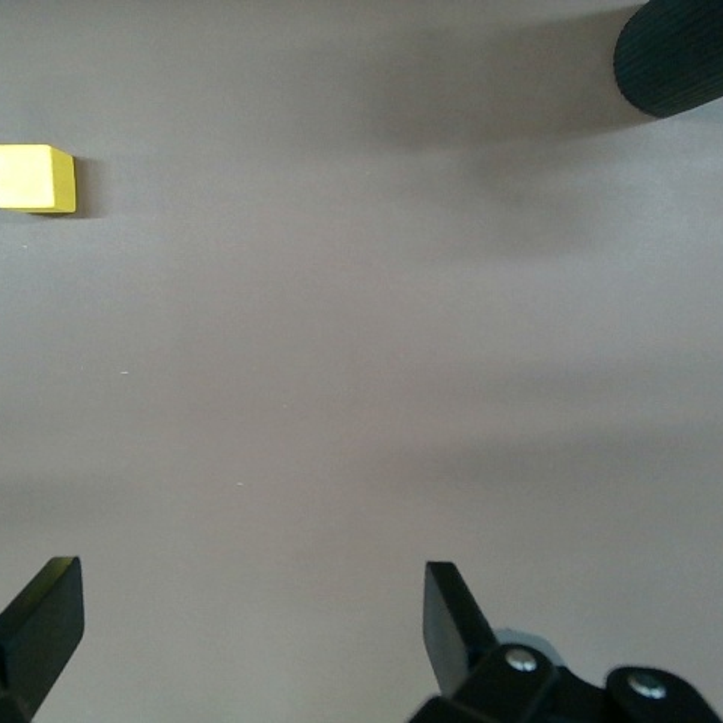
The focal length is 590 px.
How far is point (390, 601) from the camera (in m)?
0.587
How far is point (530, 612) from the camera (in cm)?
58.7
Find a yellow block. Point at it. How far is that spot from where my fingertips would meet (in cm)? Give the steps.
Where the fingertips would meet: pixel (259, 576), depth ≈ 16.4 cm
Yellow block: pixel (33, 176), depth ≈ 46.7 cm
Ahead = object depth − fingertip depth = 46.7 − 16.4 = 30.3 cm
Right of the fingertips ≈ -20.2 cm
Down from the fingertips ≈ -21.0 cm
Distance = √(ahead² + right² + down²) = √(30.3² + (-20.2)² + (-21.0)²) = 42.0 cm
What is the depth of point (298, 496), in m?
0.567
